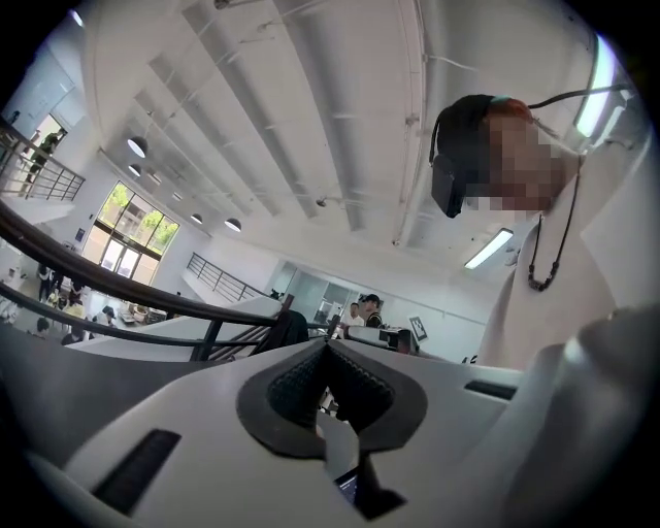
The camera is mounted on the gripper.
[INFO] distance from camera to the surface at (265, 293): 4.4 m
